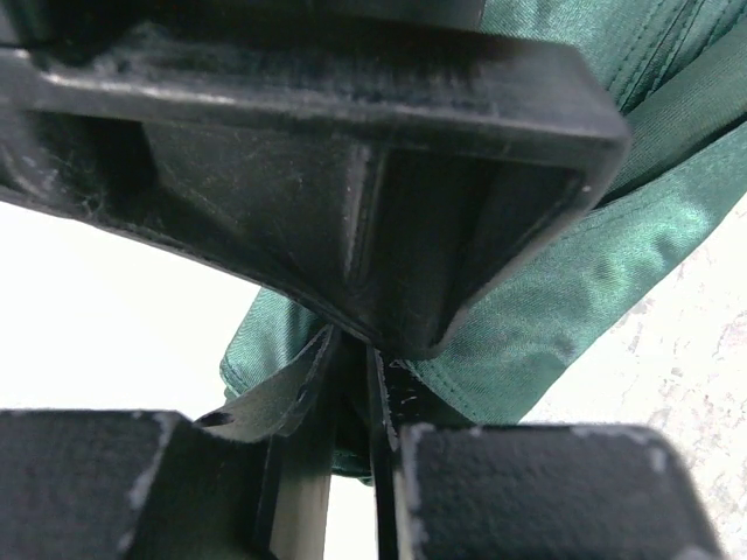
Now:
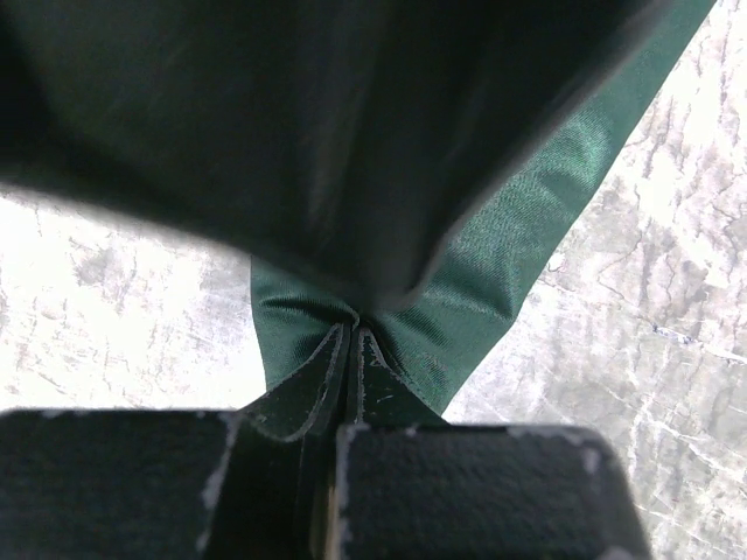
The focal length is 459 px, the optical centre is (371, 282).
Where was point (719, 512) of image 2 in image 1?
hidden
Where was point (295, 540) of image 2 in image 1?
on the gripper
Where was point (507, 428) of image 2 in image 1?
on the gripper
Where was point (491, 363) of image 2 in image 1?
moved
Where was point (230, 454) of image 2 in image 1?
on the gripper
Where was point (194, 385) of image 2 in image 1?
[124, 332]
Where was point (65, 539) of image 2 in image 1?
on the gripper
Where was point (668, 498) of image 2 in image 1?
hidden
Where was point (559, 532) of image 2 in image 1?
on the gripper
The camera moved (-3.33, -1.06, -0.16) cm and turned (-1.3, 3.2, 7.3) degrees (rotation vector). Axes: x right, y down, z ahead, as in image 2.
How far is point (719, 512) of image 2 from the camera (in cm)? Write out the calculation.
Match in image 1: hidden, so can't triangulate
Depth by eye ~ 17.7 cm
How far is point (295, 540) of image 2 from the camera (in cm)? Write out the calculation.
Match in image 1: it moves with the camera, so can't triangulate
Depth by eye ~ 6.3 cm
